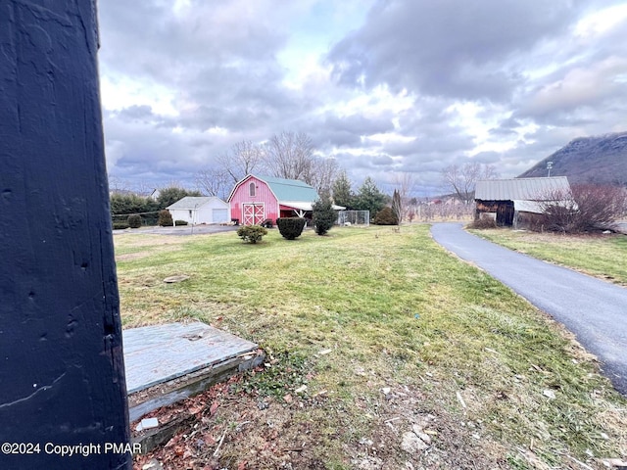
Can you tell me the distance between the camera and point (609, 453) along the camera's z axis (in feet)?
5.85

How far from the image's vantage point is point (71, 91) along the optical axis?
2.09 ft

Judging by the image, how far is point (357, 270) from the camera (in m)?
6.37

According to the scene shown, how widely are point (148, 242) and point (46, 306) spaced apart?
15.7 metres

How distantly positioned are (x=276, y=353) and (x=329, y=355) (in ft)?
1.65

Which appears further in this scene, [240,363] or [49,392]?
[240,363]

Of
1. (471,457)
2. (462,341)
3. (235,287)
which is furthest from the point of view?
(235,287)

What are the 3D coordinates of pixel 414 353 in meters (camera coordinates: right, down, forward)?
(1.02, 1.20, 2.89)

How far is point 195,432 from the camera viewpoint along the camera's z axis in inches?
70.2

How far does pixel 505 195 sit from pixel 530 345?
23980 millimetres

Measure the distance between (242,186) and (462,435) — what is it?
25.5 m

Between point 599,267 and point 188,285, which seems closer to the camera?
point 188,285

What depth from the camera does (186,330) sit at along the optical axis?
292 centimetres

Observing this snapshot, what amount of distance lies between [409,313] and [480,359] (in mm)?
1183

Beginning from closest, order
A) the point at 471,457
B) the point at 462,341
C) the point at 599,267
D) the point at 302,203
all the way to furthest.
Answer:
the point at 471,457
the point at 462,341
the point at 599,267
the point at 302,203

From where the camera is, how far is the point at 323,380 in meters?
2.36

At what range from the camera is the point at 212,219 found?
30.8m

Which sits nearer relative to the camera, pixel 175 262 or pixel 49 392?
pixel 49 392

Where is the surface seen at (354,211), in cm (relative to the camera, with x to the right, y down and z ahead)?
(385, -218, 2709)

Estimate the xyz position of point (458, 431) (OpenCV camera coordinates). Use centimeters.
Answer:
(96, 131, 190)

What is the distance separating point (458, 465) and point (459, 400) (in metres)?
0.65

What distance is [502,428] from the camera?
1.94m

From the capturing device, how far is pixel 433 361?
2.76 m
